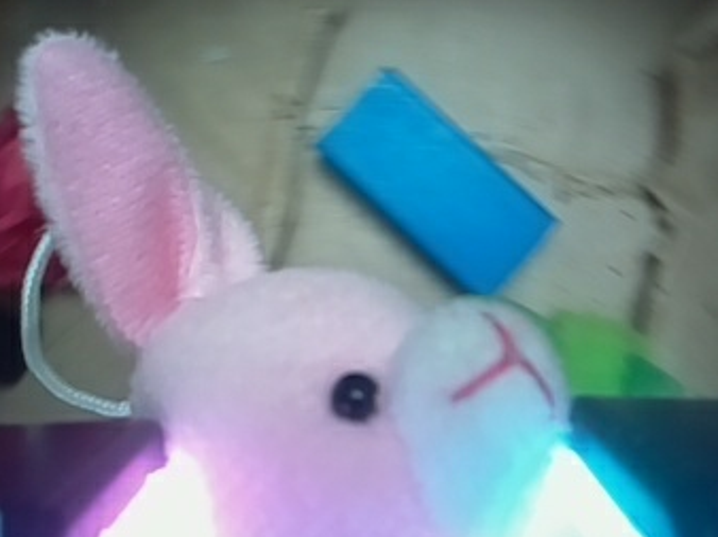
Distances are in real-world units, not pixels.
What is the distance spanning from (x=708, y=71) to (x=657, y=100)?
16mm

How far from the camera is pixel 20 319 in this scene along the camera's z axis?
0.20 meters

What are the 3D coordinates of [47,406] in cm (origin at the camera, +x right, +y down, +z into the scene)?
(-8.9, 4.0, 19.9)

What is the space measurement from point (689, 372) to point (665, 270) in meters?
0.03

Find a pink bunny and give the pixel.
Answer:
[336, 444]

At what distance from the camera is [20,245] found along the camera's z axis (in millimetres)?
167

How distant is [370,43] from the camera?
0.20 metres

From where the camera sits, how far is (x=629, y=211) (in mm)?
198

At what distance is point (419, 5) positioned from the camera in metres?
0.20

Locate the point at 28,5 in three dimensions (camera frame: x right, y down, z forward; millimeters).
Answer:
(-101, -80, 203)

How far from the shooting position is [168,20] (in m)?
0.20

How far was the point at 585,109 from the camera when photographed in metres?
0.20

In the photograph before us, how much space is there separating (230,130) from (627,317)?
12.3cm

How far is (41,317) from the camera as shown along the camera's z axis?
20.2cm

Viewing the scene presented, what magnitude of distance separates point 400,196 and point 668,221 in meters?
0.08
